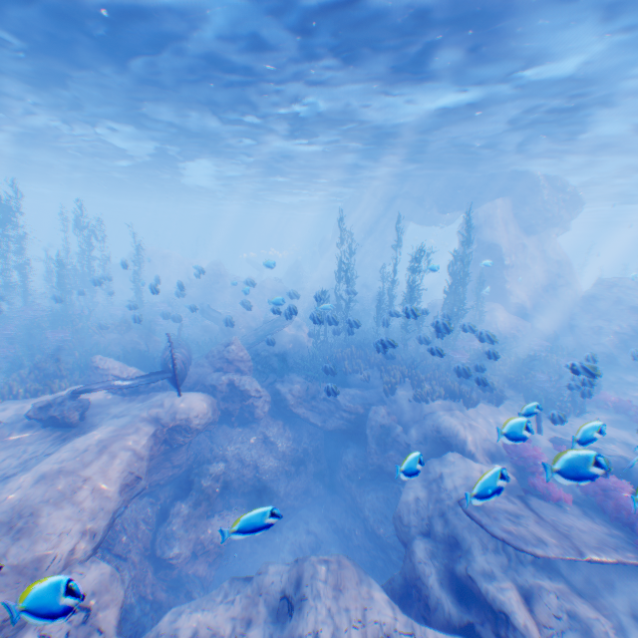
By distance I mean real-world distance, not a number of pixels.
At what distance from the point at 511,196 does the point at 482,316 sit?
10.4m

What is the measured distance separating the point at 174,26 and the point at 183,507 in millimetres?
15241

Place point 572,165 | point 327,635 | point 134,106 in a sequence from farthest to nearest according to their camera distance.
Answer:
point 572,165
point 134,106
point 327,635

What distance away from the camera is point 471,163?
2241 centimetres

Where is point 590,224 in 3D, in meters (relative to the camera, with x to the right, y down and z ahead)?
(43.30, -15.01, 50.84)

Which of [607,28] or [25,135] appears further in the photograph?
[25,135]

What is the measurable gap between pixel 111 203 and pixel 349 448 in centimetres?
6777

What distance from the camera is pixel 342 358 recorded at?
54.4 feet

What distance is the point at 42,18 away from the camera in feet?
32.6

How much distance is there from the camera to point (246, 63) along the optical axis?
1173cm

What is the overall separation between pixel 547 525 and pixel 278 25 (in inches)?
590

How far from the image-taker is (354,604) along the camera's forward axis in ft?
20.6

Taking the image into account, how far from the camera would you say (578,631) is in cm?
582

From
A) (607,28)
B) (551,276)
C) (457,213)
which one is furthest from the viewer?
(457,213)

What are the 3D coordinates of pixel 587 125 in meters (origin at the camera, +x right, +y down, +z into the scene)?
(12.80, -9.24, 15.20)

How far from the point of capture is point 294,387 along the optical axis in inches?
573

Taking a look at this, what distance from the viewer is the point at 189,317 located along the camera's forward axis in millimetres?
25750

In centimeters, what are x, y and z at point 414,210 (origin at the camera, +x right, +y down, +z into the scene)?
(976, -1109, 3272)

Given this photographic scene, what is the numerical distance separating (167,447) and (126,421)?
1654mm

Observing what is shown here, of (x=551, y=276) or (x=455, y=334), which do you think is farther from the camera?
(x=551, y=276)

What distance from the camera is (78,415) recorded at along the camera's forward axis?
369 inches

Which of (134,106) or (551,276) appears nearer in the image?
(134,106)

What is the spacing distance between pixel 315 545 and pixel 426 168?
985 inches
